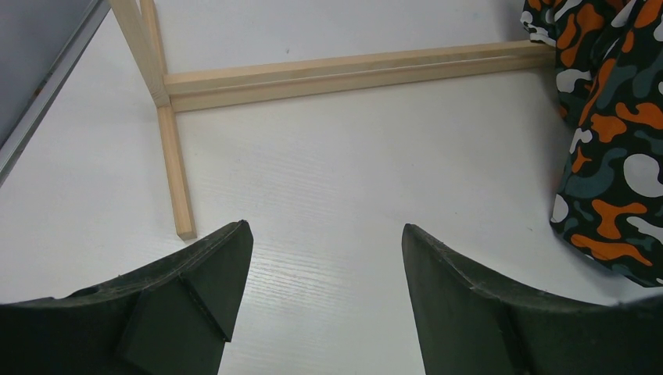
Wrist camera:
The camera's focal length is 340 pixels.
does the camera sit more than 0.1 m from the spot at pixel (640, 179) Yep
does the camera sit more than 0.53 m from the spot at pixel (364, 273) Nope
does the camera sit more than 0.16 m from the spot at pixel (313, 196) Yep
does the camera sit more than 0.2 m from the spot at pixel (314, 66) Yep
does the camera sit more than 0.6 m from the spot at pixel (181, 226) Nope
